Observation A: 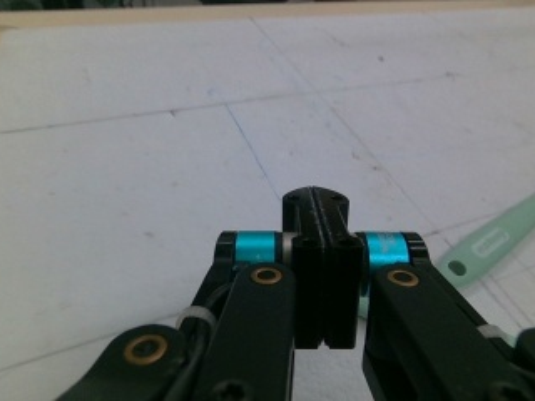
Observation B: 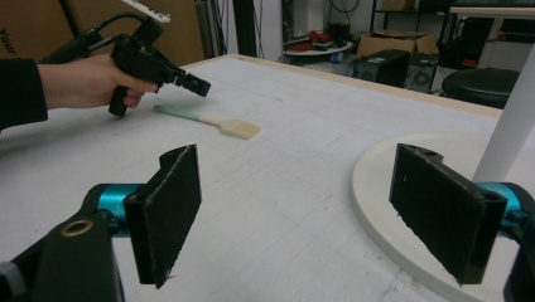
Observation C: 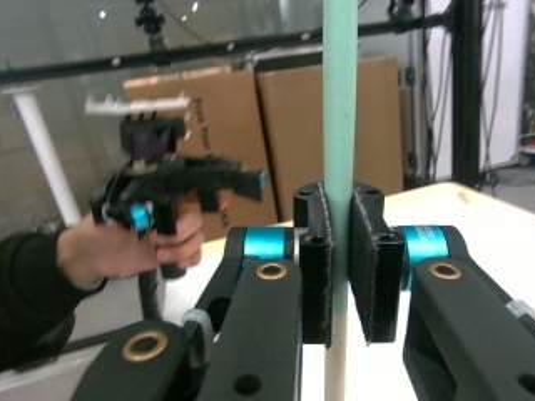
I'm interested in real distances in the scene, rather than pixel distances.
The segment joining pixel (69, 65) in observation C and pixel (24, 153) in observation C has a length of 1.290 m.
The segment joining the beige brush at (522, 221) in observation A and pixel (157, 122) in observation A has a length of 0.198 m.
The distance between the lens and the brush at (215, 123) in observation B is 0.385 m.
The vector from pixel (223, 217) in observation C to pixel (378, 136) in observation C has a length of 0.980 m.
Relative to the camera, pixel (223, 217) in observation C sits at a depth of 2.031 m.
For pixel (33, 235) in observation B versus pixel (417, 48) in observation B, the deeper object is pixel (417, 48) in observation B.
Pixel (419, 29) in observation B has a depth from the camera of 2.819 m.
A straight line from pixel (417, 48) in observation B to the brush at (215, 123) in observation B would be 2.502 m long.
